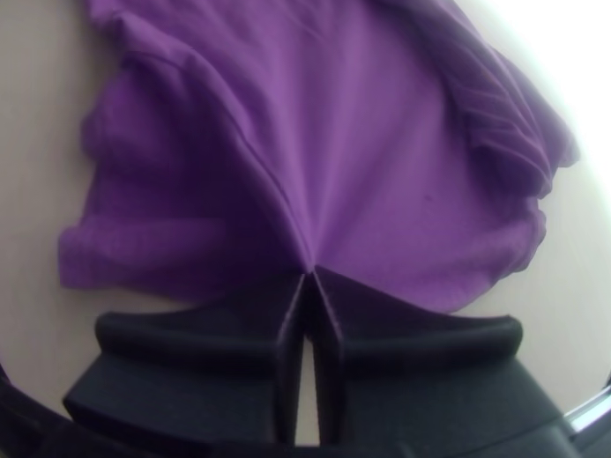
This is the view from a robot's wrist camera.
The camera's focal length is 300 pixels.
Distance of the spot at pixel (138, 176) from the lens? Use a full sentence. The photo places the spot at pixel (138, 176) at a depth of 0.140 m.
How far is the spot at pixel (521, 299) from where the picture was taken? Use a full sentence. The spot at pixel (521, 299) is at a depth of 0.190 m.
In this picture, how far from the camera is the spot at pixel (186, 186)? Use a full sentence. The camera's distance to the spot at pixel (186, 186) comes out to 0.144 m.
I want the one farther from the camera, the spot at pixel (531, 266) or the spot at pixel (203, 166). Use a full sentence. Of the spot at pixel (531, 266) and the spot at pixel (203, 166), the more remote from the camera is the spot at pixel (531, 266).
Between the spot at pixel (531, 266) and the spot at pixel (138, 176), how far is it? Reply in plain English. Straight-line distance, the spot at pixel (138, 176) to the spot at pixel (531, 266): 0.284 m.
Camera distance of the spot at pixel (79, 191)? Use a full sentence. The camera's distance to the spot at pixel (79, 191) comes out to 0.130 m.
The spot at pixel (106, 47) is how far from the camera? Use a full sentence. In camera coordinates, the spot at pixel (106, 47) has a depth of 0.139 m.
